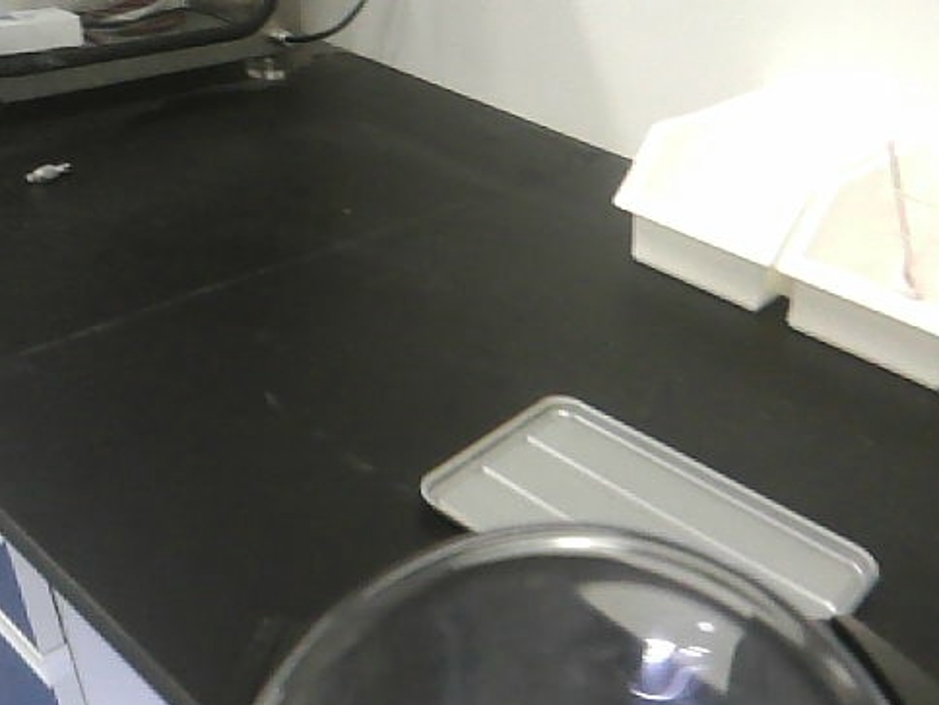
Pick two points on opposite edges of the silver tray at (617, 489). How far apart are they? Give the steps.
Physical size ≈ 24.7 cm
Endpoints: (466, 449), (872, 556)
Apparent size = √((872 - 466)² + (556 - 449)²) = 420 px
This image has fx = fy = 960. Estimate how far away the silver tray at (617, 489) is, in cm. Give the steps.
Depth = focal length · physical size / apparent size = 960 · 24.7 / 420 = 56.5 cm
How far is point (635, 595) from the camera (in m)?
0.114
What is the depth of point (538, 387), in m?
0.674
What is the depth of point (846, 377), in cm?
72.7
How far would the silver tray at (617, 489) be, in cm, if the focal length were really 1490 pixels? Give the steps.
Depth = focal length · physical size / apparent size = 1490 · 24.7 / 420 = 87.6 cm
